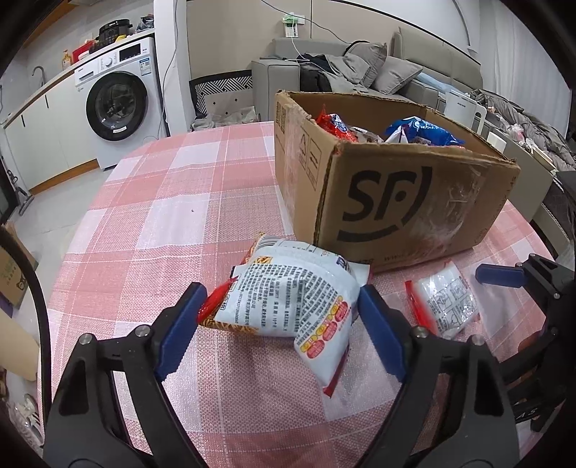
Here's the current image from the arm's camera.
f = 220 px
Q: How far is the point at x=386, y=59 from the point at x=337, y=159? (Unit: cm)
A: I'd say 237.9cm.
Q: Given the point at x=340, y=62 and the point at x=177, y=351, return the one closer to the camera.
A: Pretty sure it's the point at x=177, y=351.
Q: Report the depth value at the point at x=337, y=159. (Unit: cm)
A: 11.4cm from the camera.
Q: Can you tell how far the point at x=299, y=389 is from the camera? (Unit: cm)
A: Around 13.4cm.
Q: Checking: how far is the point at x=189, y=194 from my camera right now? (Unit: cm)
A: Close to 30.6cm.
